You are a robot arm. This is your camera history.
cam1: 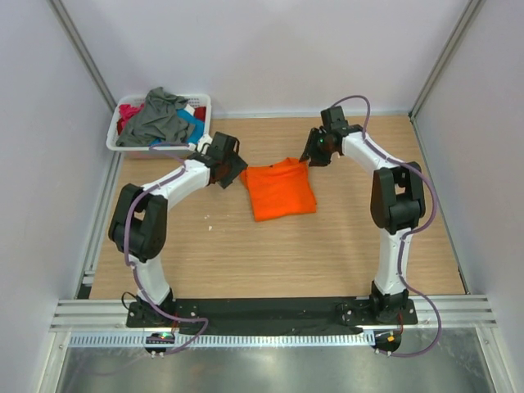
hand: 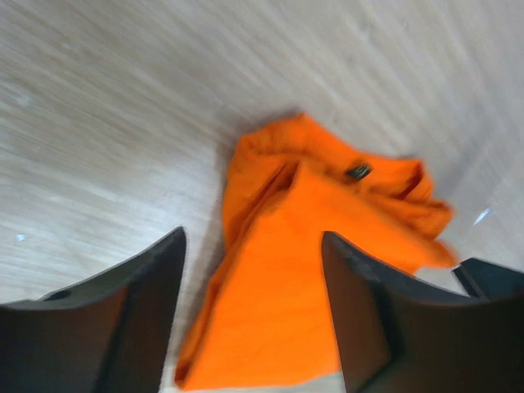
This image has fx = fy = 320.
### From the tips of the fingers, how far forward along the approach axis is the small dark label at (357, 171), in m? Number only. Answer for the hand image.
0.098

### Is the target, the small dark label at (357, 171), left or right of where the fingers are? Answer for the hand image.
right

